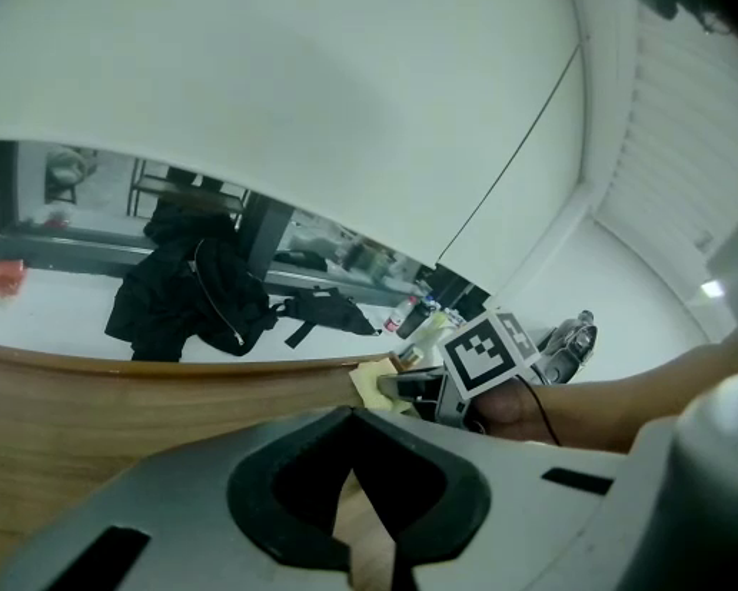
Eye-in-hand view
The camera depth at the surface at 412,341 is 112 centimetres.
The camera depth at the surface at 249,186 is 42 centimetres.
The distance between the lens and the surface at 331,168 is 51 centimetres.
